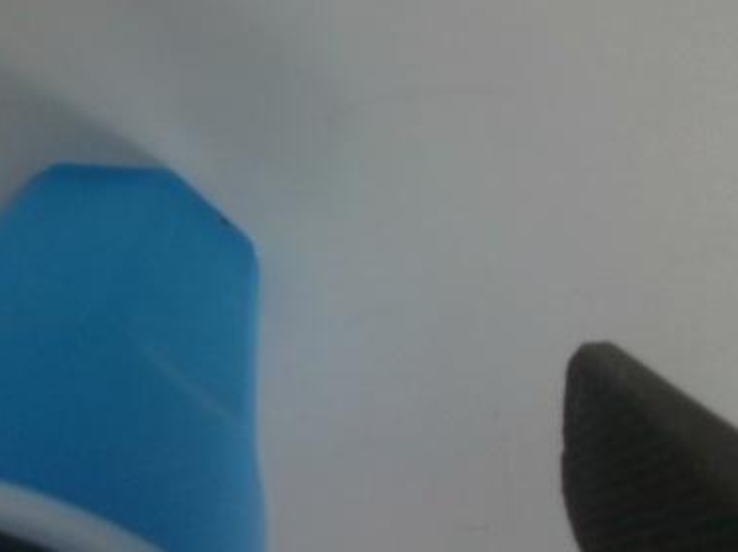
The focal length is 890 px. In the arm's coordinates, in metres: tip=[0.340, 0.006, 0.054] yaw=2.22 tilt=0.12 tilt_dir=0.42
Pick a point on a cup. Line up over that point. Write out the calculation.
Cup: pixel (60, 375)
Spot straight below the gripper: (323, 292)
Offset right in the image: about -0.032 m
Offset up in the image: about 0.014 m (measured in the arm's xy plane; from this camera angle, the point appears below the landing spot)
Image right, in the arm's axes = (cos(yaw), sin(yaw)) = (cos(2.22), sin(2.22)) = (-0.605, 0.797)
Image up, in the arm's axes = (-sin(yaw), cos(yaw)) = (-0.797, -0.605)
Move = offset right * image right + offset up * image up = -0.032 * (-0.605, 0.797) + 0.014 * (-0.797, -0.605) = (0.008, -0.034) m
Target = tip + move = (0.340, 0.006) + (0.008, -0.034) = (0.348, -0.028) m
Length of the move = sqrt(0.008^2 + (-0.034)^2) = 0.035 m
Lined up before the move (within 0.02 m)? 0.035 >= 0.02, so no
